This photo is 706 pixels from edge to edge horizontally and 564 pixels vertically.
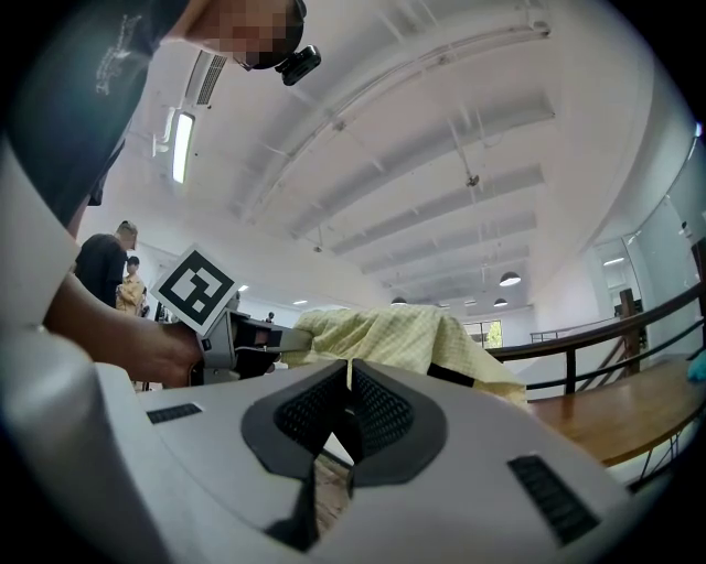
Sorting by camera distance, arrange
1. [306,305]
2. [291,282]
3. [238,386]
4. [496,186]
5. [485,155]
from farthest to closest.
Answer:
[306,305]
[291,282]
[496,186]
[485,155]
[238,386]

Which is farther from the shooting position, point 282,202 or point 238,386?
point 282,202

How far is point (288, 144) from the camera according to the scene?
186.6 cm

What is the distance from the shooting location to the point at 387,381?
7.7 cm

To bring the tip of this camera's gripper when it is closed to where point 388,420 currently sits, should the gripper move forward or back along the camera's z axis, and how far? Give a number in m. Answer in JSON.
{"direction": "back", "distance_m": 0.041}

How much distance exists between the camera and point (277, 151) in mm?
1924

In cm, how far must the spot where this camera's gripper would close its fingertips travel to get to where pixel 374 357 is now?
6.6

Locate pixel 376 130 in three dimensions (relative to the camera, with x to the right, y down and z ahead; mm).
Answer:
(315, -2043, 1812)

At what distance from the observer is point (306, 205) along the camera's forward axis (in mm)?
3127

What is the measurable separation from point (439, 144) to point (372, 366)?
9.740 ft

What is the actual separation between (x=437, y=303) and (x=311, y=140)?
5.91 metres

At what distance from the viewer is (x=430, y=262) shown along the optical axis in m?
4.46

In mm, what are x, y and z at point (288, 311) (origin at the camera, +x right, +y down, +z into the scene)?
(-2066, 1000, 5033)

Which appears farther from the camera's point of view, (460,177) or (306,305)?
(306,305)

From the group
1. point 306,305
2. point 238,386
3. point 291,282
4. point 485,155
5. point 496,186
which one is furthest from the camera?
point 306,305

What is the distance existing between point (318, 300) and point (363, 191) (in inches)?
119.51

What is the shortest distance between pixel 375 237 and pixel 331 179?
1775mm

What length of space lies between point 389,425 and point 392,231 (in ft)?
12.77

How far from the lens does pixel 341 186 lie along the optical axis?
9.068 feet

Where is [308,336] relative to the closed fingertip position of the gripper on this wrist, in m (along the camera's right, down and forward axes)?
(-0.056, 0.027, 0.115)

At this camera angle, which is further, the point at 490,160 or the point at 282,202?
the point at 282,202

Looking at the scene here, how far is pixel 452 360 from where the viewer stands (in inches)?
7.19

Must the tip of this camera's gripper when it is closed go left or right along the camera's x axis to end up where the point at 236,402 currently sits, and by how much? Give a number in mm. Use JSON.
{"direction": "left", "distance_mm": 39}

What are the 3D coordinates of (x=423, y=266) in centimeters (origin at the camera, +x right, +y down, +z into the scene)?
(203.0, -40.3, 464.9)

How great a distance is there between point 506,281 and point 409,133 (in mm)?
3458

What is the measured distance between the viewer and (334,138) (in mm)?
1906

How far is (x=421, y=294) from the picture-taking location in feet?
19.14
